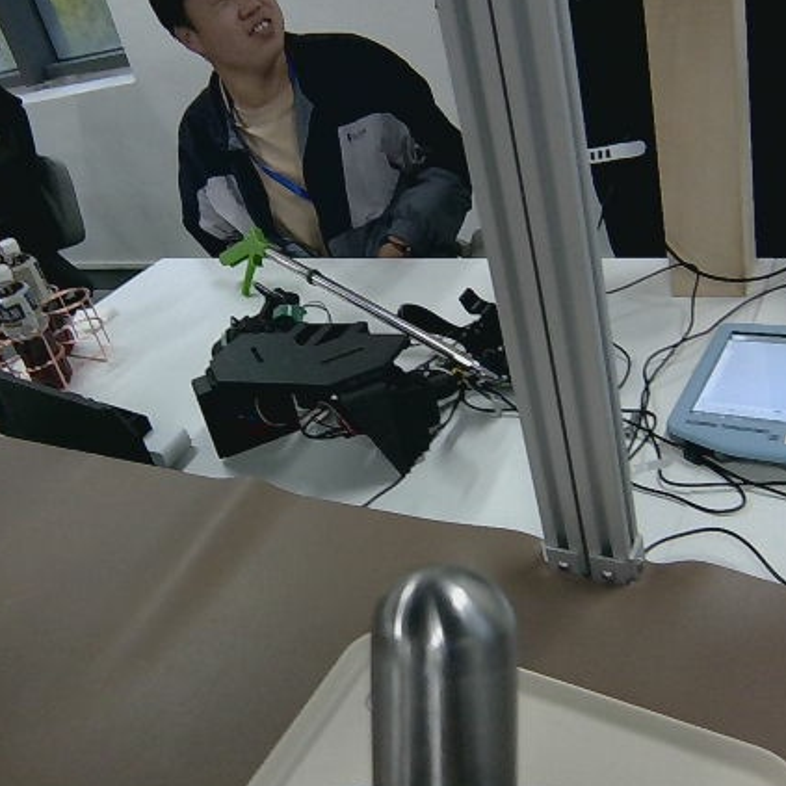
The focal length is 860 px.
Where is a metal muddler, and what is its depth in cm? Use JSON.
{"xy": [445, 643], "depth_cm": 12.1}
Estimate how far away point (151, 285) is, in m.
1.685
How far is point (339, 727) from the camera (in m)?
0.581
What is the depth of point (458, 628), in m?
0.122
